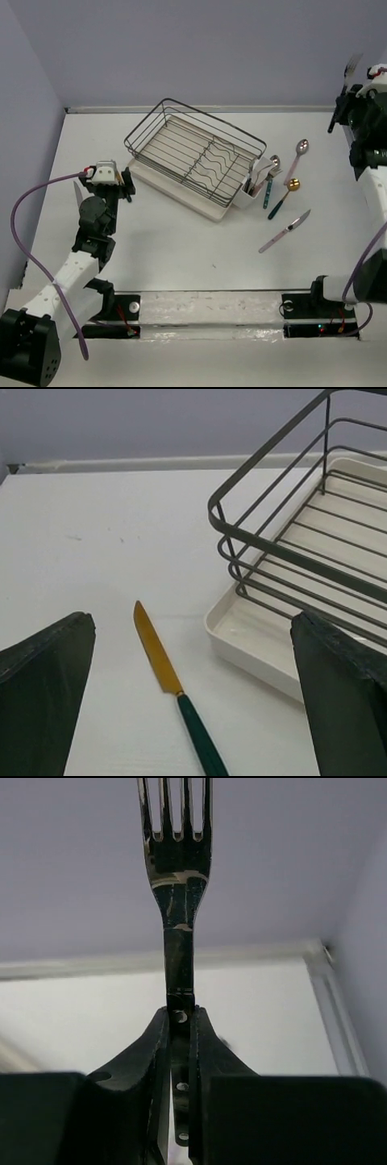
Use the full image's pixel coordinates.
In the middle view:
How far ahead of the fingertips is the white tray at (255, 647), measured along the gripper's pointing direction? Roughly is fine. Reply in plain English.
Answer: The gripper's remaining advance to be level with the white tray at (255, 647) is 9 centimetres.
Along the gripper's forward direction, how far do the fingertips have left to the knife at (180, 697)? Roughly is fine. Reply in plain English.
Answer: Along the tool axis, the knife at (180, 697) sits beyond the tool tip by 5 centimetres.
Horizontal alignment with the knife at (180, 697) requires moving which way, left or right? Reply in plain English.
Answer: In the photo, the knife at (180, 697) is found to the left of the gripper.
